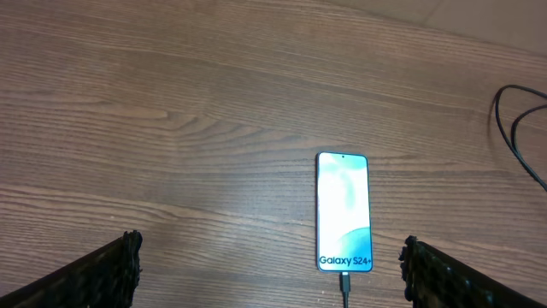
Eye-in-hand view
Along the tool's pointing axis, how far past the tip is the phone? Answer in cm. Don't use digits. -> twenty-one centimetres
Which direction, left or right, aligns the end effector with the phone? -> right
